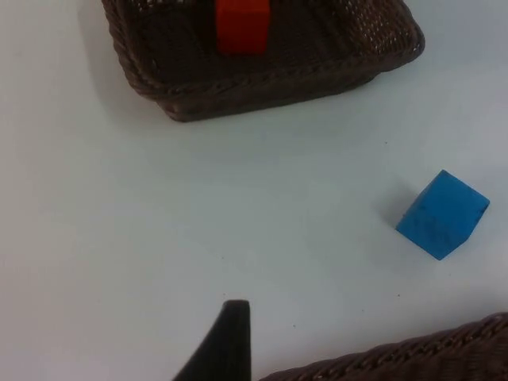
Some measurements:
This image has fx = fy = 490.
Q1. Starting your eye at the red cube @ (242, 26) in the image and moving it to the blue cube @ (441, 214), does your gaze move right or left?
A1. right

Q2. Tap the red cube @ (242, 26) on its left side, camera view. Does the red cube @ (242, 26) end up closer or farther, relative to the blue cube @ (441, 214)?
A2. closer

